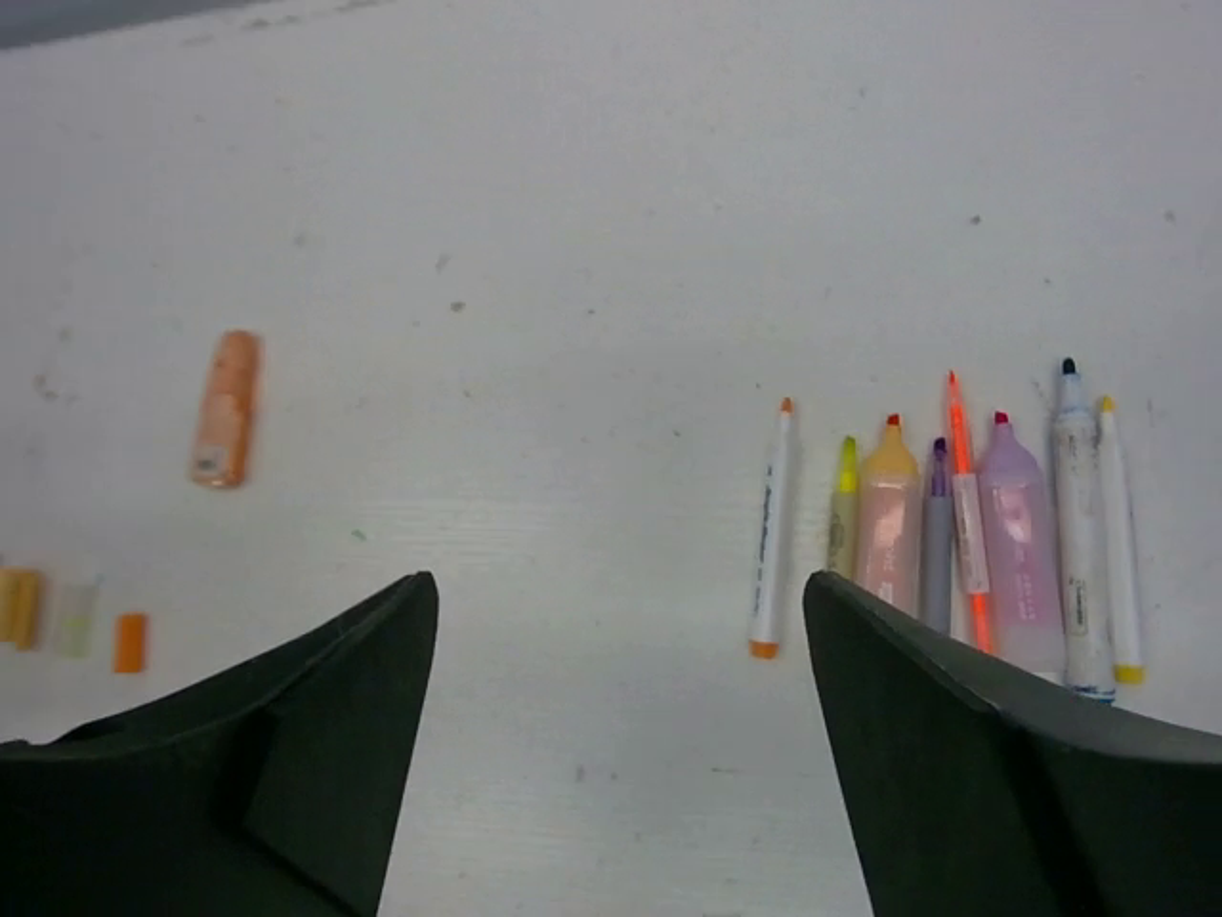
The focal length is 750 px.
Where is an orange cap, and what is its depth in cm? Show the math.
Location: (128, 625)
Edge pixels: (128, 673), (131, 614)
Apparent span = √((131 − 128)² + (673 − 614)²) = 59 px
True span ≈ 3.0 cm
Depth = focal length × true span ÷ apparent span = 750 × 3.0 ÷ 59 = 38.1 cm
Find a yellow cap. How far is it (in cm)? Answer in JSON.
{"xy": [1127, 673], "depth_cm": 28.1}
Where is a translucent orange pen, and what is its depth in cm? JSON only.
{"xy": [969, 524], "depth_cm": 30.1}
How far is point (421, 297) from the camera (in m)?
0.389
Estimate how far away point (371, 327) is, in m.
0.393
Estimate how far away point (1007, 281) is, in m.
0.323
